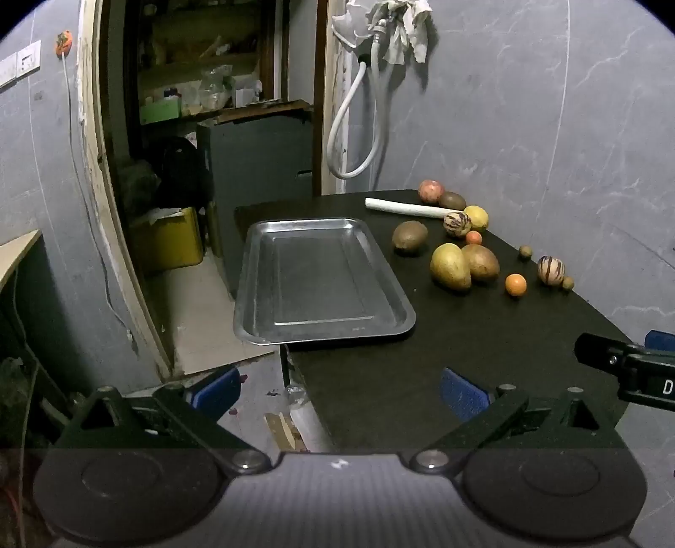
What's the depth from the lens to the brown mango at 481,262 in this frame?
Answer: 41.7 cm
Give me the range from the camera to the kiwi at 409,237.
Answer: 47.4 cm
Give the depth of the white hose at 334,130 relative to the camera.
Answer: 73.5 cm
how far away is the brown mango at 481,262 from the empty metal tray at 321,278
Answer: 23.0 cm
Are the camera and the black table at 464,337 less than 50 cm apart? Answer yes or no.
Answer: yes
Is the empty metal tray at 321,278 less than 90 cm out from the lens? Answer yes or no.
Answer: yes
